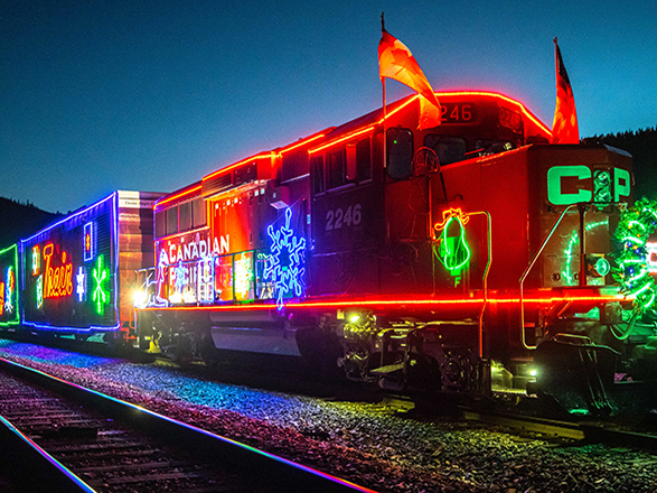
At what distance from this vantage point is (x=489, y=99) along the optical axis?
307 inches

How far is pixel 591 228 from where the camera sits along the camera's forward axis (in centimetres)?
691

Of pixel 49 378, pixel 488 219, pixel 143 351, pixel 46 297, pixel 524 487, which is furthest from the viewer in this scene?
pixel 46 297

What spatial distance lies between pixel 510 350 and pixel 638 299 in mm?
1203

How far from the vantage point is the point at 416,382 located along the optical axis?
306 inches

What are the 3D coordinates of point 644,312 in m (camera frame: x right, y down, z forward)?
(2.83, 0.59, 6.39)

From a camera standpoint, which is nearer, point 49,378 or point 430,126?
point 430,126

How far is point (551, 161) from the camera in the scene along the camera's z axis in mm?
6805

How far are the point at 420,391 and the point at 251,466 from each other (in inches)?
119

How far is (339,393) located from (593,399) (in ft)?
12.1

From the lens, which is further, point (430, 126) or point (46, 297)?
point (46, 297)

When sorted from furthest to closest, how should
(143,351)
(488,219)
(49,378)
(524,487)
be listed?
(143,351) > (49,378) > (488,219) > (524,487)

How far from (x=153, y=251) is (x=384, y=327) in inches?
354

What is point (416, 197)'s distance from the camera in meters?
7.91

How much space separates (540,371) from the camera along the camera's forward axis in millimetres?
6345

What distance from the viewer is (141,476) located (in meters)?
5.15

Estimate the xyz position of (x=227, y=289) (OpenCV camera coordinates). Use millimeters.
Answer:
(-1720, 735, 11982)

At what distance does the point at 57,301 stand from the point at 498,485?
18558mm

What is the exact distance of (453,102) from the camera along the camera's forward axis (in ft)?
25.5

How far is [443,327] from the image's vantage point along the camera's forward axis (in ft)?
24.1

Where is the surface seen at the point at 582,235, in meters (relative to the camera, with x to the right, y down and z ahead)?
(2.30, -0.10, 6.45)

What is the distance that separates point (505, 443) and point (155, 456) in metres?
2.99
